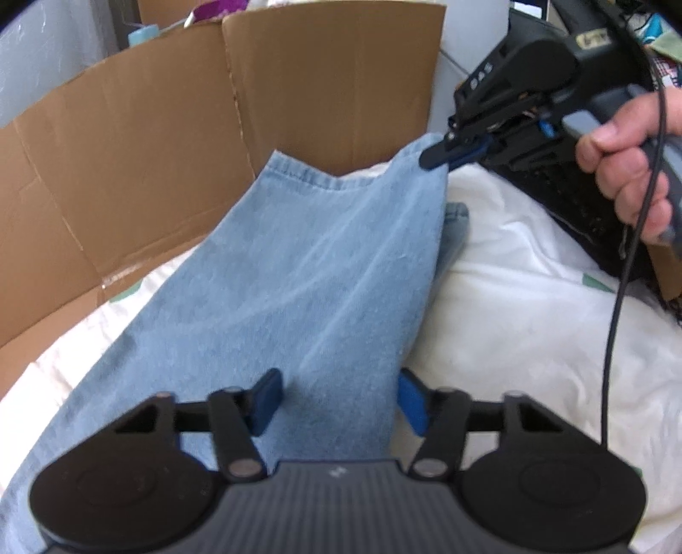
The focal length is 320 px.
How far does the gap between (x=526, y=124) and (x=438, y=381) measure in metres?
0.19

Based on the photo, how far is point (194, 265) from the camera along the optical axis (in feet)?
0.79

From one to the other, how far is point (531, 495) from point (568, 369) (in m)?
0.16

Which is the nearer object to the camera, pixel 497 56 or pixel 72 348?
pixel 497 56

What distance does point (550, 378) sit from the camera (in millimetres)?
163

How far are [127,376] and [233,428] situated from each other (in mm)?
161

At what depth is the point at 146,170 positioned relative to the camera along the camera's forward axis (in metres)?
0.29

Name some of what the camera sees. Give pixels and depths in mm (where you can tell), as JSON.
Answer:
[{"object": "flattened cardboard box", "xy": [171, 141], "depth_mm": 286}, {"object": "black cable", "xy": [619, 300]}, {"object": "white bed sheet", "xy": [520, 307], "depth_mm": 197}]

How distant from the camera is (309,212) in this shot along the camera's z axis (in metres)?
0.28

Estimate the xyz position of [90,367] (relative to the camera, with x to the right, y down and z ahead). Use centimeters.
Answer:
(-20.4, 5.9, 19.4)

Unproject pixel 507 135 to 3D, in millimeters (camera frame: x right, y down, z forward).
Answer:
(124, -119, 191)

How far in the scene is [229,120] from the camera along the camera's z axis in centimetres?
30.2

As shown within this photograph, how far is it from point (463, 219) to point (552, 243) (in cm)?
9.3

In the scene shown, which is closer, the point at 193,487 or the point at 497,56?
the point at 193,487

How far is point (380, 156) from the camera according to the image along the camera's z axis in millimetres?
400

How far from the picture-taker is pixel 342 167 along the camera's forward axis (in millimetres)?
396

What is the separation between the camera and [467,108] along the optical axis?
0.18 metres

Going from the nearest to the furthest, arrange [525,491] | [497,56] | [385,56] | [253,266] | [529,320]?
[525,491] → [497,56] → [529,320] → [253,266] → [385,56]
